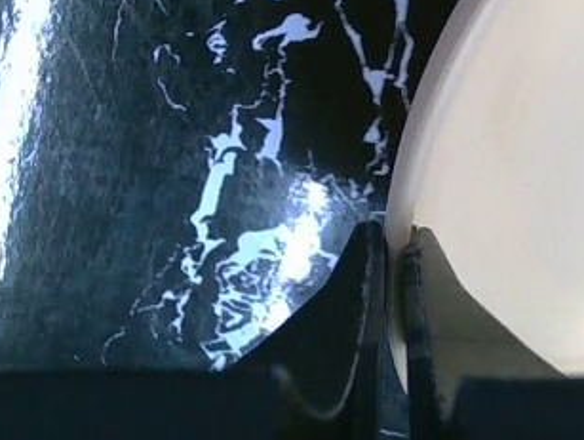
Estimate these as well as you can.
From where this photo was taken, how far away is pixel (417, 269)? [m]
0.120

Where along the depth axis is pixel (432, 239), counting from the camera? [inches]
5.1

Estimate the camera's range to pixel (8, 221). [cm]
26.3

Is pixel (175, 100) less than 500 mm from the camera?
Yes.

